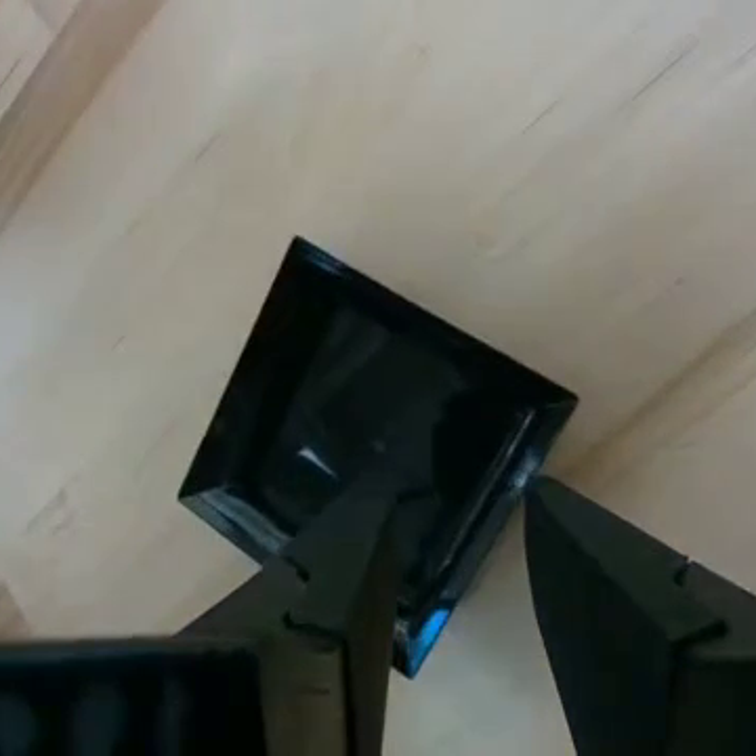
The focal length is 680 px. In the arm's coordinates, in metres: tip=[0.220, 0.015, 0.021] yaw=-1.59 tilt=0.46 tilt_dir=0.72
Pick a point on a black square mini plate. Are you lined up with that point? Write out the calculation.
Black square mini plate: at (358, 374)
Going straight down, the gripper lands at: (488, 485)
Error right in the image ≈ -0.026 m
Error up in the image ≈ 0.020 m
Image right, in the arm's axes = (cos(yaw), sin(yaw)) = (cos(-1.59), sin(-1.59)) = (-0.019, -1.000)
Image up, in the arm's axes = (-sin(yaw), cos(yaw)) = (1.000, -0.019)
Move = error right × image right + error up × image up = -0.026 × (-0.019, -1.000) + 0.020 × (1.000, -0.019) = (0.020, 0.026) m
New position = tip + move = (0.220, 0.015) + (0.020, 0.026) = (0.240, 0.041) m
Length of the move = √(0.020² + 0.026²) = 0.033 m
Lined up (within 0.02 m)? 0.033 ≥ 0.02, so no
